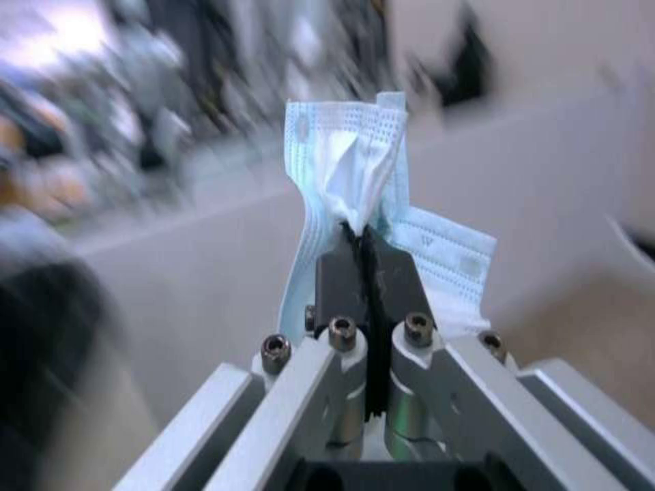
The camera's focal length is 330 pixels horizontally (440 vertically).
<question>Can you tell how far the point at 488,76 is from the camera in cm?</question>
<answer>~136.0 centimetres</answer>
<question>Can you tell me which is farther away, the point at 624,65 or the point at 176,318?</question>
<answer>The point at 624,65</answer>
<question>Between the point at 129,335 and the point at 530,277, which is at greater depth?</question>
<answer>The point at 530,277</answer>
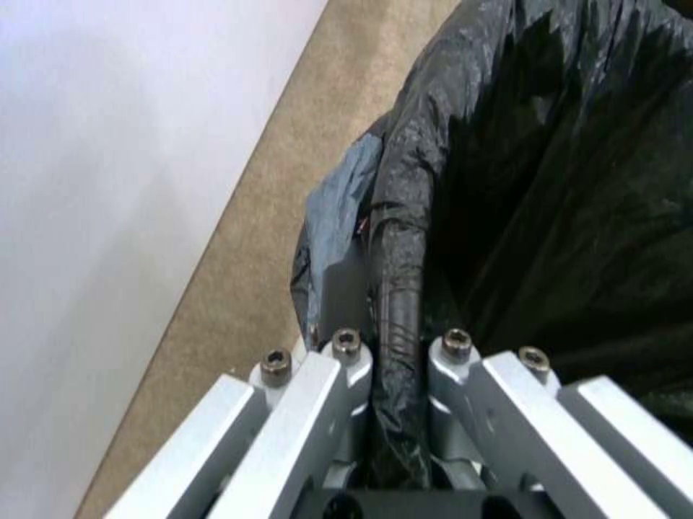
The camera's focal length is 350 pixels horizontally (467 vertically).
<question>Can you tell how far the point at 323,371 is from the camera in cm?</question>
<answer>~8.6 centimetres</answer>
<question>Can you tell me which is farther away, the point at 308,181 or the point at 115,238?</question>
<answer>The point at 308,181</answer>
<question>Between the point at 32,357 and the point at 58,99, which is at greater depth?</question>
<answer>The point at 32,357</answer>
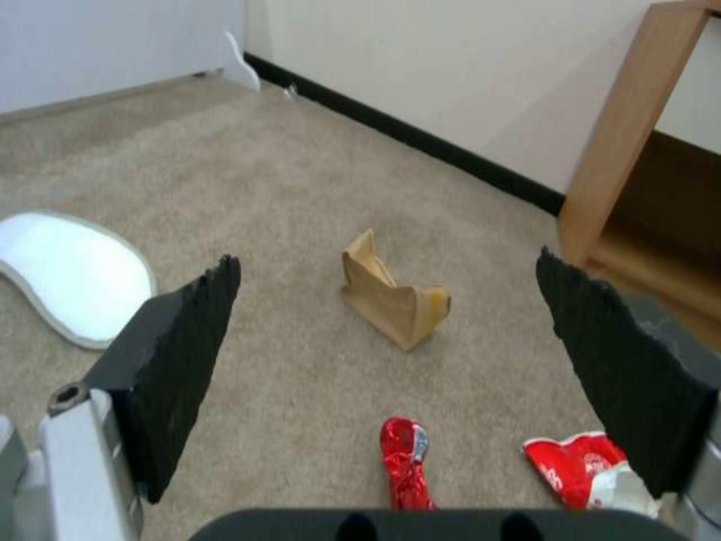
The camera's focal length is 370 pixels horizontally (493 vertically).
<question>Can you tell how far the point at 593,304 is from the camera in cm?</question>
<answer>~9.8 centimetres</answer>
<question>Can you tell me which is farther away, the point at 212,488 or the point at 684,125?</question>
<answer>The point at 684,125</answer>
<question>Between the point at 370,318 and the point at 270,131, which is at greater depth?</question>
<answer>The point at 270,131</answer>
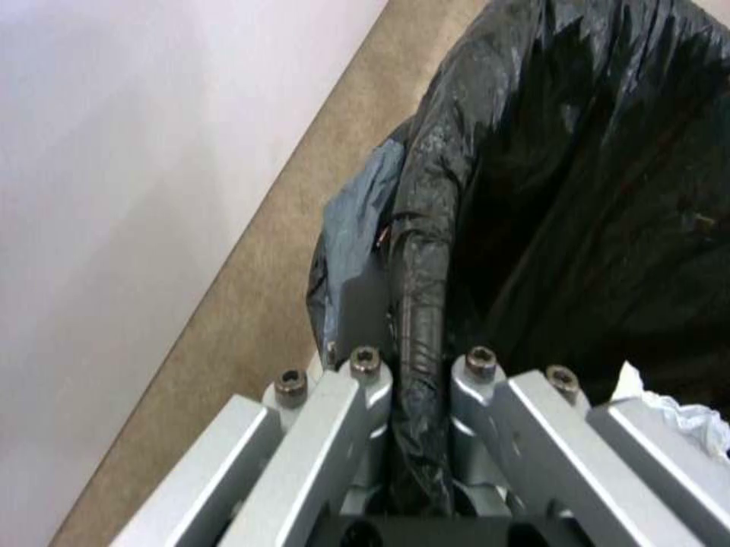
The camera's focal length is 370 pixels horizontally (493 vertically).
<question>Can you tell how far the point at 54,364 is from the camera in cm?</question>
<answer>~29.2 centimetres</answer>
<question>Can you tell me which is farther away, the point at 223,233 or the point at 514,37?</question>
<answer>The point at 223,233</answer>
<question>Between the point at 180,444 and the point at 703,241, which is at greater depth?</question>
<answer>The point at 180,444</answer>
